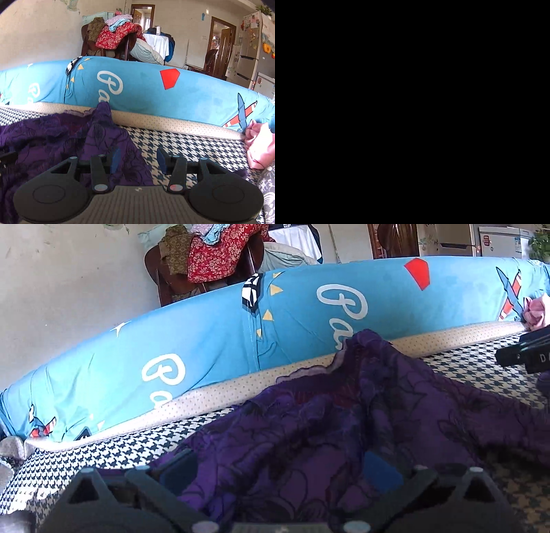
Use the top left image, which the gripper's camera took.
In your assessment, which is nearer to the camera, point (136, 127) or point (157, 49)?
point (136, 127)

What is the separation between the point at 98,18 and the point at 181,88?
1.23m

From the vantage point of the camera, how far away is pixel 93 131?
0.24 m

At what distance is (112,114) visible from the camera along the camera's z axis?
354 mm

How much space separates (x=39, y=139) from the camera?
0.24m

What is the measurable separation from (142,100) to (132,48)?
3.303 feet

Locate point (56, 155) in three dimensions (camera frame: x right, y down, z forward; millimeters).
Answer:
(-169, 73, 221)

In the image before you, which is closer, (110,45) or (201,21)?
(110,45)

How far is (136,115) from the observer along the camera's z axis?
354 millimetres

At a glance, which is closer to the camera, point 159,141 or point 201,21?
point 159,141

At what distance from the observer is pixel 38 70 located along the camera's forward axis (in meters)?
0.35

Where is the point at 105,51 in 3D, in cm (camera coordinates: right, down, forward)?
(-35.4, -73.4, 121.0)

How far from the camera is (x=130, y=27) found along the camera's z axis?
0.89 m

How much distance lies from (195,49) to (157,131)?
3735 mm

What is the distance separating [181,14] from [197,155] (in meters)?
3.97

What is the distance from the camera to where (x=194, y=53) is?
309.8 centimetres

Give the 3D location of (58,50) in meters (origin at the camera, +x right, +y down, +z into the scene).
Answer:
(-0.803, -0.700, 0.968)

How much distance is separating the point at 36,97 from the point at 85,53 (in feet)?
3.77

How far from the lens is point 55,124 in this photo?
11.59 inches

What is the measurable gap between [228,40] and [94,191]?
4.59m

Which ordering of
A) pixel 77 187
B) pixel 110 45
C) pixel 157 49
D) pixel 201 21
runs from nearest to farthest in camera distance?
1. pixel 77 187
2. pixel 110 45
3. pixel 157 49
4. pixel 201 21

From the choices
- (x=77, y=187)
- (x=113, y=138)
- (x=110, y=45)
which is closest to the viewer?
(x=77, y=187)

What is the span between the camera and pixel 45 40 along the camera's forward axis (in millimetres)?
770
